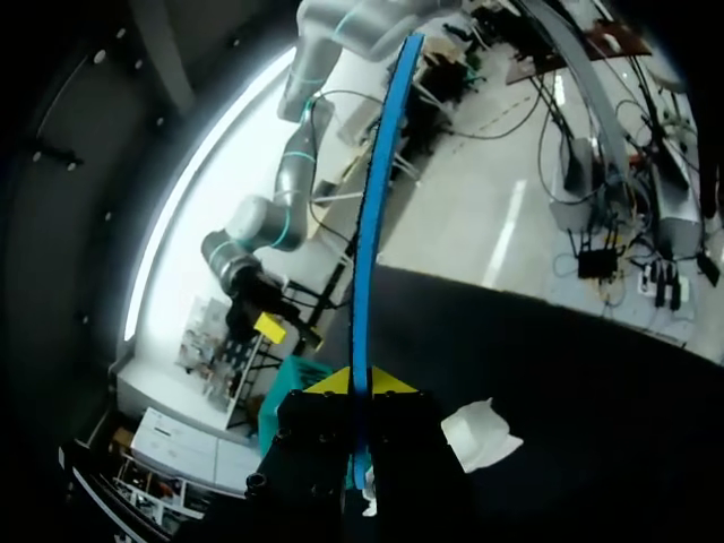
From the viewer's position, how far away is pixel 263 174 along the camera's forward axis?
2654 mm

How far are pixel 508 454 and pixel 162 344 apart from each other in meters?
3.892

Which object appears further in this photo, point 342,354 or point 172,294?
point 172,294

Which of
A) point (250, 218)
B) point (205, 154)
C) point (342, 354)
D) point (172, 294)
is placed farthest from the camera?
point (172, 294)

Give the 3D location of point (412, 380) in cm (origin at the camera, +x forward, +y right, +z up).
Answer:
(44.8, 9.9, -20.8)

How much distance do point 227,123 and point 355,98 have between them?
6.236 feet

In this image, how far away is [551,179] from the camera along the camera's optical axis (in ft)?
3.521

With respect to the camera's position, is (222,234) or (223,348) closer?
(222,234)

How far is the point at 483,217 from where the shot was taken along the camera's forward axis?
153.7 centimetres

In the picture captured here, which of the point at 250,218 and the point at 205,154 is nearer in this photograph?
the point at 250,218

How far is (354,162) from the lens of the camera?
262.3 cm

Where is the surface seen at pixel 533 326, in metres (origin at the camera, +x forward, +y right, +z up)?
(0.290, 0.257, -0.073)

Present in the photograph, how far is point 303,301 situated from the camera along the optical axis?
3.150 meters

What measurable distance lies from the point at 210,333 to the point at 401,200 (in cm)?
287.7

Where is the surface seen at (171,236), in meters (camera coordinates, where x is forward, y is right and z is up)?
(2.327, -2.488, 0.538)

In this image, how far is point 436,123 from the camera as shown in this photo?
9.105 feet

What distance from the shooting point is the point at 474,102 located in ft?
7.725

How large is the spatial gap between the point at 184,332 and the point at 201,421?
4.206 feet

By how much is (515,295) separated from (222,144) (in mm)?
3423

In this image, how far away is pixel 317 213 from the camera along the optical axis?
9.277ft

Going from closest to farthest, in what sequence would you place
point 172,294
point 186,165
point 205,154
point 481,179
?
point 481,179
point 186,165
point 205,154
point 172,294

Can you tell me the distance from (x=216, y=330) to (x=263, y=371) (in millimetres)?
991

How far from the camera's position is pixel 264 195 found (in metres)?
2.707
